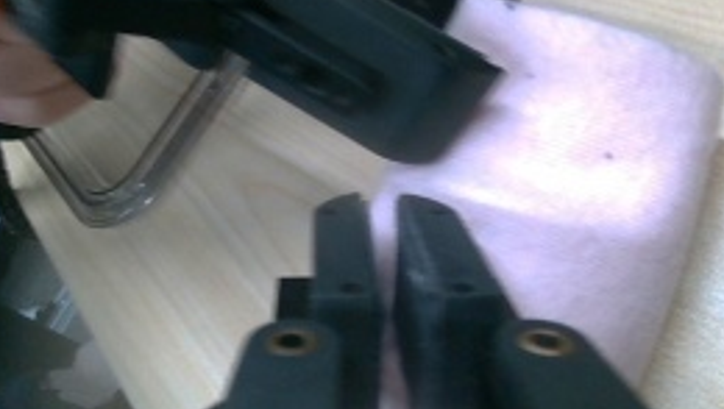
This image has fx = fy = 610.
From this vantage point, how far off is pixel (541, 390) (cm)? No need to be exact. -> about 6 centimeters
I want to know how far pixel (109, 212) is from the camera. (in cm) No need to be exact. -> about 21 centimeters
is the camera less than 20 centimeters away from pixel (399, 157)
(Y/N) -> Y
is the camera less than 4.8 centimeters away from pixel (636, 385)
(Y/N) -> N
